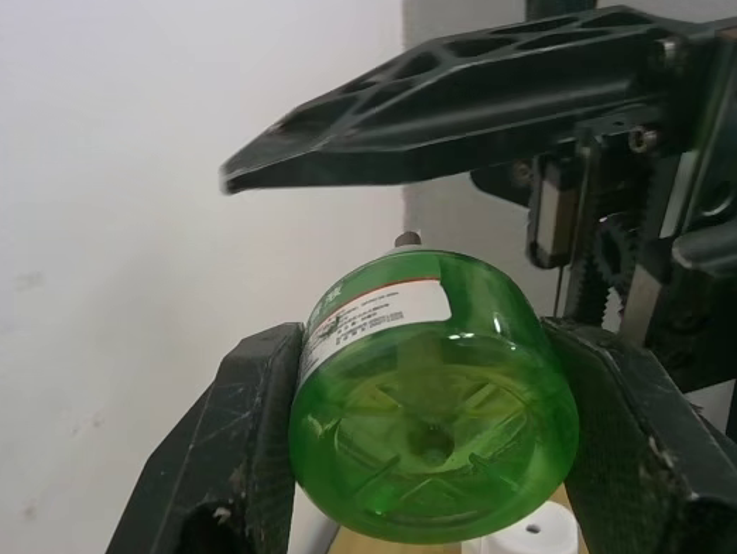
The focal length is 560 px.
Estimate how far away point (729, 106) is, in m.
0.087
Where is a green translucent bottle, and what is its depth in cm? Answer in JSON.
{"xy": [434, 417], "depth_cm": 7.8}
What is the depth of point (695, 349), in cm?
10.6
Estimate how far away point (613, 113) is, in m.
0.093
